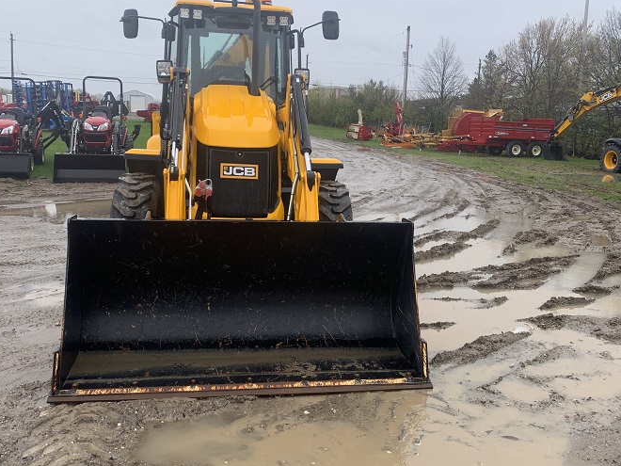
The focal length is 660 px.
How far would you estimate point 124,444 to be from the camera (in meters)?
3.42

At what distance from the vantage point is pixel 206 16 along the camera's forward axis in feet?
20.4

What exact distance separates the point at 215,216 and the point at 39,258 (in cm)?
328

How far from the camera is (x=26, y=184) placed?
1419 cm

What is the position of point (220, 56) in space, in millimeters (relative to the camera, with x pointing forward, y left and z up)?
(6198, 854, 1671)

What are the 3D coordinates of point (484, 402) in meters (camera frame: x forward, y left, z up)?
(4.07, -1.06, -1.04)

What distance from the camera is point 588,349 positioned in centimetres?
502

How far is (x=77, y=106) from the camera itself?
60.9 ft

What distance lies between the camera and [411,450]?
351 cm

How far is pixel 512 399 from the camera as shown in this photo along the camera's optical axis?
4128mm

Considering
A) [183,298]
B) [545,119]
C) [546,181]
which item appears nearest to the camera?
[183,298]

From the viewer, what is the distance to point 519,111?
111 ft

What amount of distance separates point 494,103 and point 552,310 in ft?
111

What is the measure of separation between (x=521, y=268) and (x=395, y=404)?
416 centimetres

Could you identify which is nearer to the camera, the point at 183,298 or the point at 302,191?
the point at 183,298

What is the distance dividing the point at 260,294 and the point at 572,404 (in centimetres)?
209

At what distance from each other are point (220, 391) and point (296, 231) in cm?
117

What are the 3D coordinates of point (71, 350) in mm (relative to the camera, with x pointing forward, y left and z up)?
(3971, 1437, -708)

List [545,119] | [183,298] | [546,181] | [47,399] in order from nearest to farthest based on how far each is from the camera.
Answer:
[47,399] → [183,298] → [546,181] → [545,119]

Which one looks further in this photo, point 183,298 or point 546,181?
point 546,181

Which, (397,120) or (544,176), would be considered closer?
(544,176)

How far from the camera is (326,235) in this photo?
449cm

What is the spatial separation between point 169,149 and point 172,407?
232 centimetres
